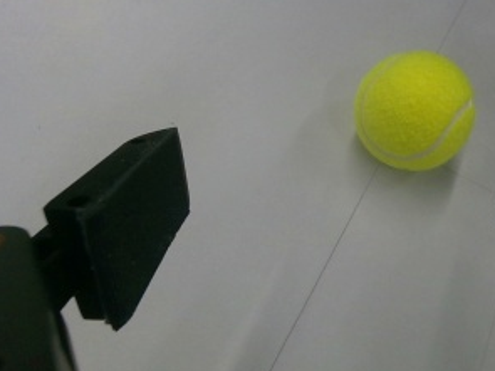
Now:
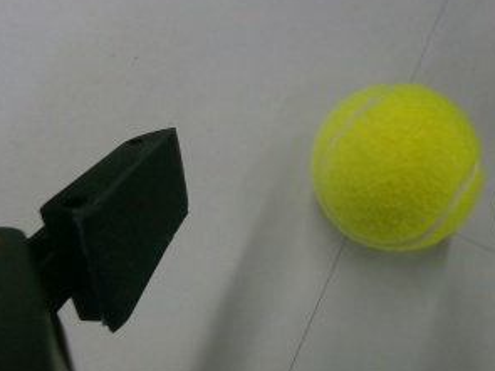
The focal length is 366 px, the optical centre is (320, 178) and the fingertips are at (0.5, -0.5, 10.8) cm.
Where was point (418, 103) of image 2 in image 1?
[429, 58]
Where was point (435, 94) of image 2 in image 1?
[442, 58]
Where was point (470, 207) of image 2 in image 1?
[468, 131]
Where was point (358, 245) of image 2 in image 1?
[386, 169]
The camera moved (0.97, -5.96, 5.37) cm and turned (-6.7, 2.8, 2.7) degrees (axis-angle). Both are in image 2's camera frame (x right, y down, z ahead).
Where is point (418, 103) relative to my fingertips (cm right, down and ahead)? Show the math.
In image 1: (429, 58)
Lens distortion: small
Corrected for the turn = (429, 58) rotated by (6.7, -2.8, -2.7) degrees = (407, 6)
Shift in y = 6 - 103 = -97 px
Pixels from centre = 6 - 178 = -172 px
Depth = (focal length × move down - pixels from centre × move ahead) / shift = (366 × (-5.96) - (-172) × 5.37) / (-97) = (-2181.36 - (-923.64)) / (-97) = -1257.72 / (-97) = 13.0 cm
Right of the camera = (x - centre x) × depth / focal length = (418 - 320) × 13.0 / 366 = 3.5 cm
Down from the camera = (y - centre y) × depth / focal length = (103 - 178) × 13.0 / 366 = -2.7 cm
From the fingertips = (right, down, depth) - fingertips = (3.5, -2.7, 13.0) - (0.5, -0.5, 10.8) = (3.0, -2.2, 2.2) cm
If I closed now, would that point be between the fingertips? no
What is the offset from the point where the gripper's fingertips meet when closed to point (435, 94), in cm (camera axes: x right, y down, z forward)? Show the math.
In image 1: (442, 58)
Lens distortion: small
Corrected for the turn = (442, 58) rotated by (6.7, -2.8, -2.7) degrees = (421, 5)
Shift in y = 5 - 94 = -89 px
Pixels from centre = 5 - 178 = -173 px
Depth = (focal length × move down - pixels from centre × move ahead) / shift = (366 × (-5.96) - (-173) × 5.37) / (-89) = (-2181.36 - (-929.01)) / (-89) = -1252.35 / (-89) = 14.1 cm
Right of the camera = (x - centre x) × depth / focal length = (435 - 320) × 14.1 / 366 = 4.4 cm
Down from the camera = (y - centre y) × depth / focal length = (94 - 178) × 14.1 / 366 = -3.2 cm
From the fingertips = (right, down, depth) - fingertips = (4.4, -3.2, 14.1) - (0.5, -0.5, 10.8) = (3.9, -2.7, 3.3) cm
If I closed now, would that point be between the fingertips? no
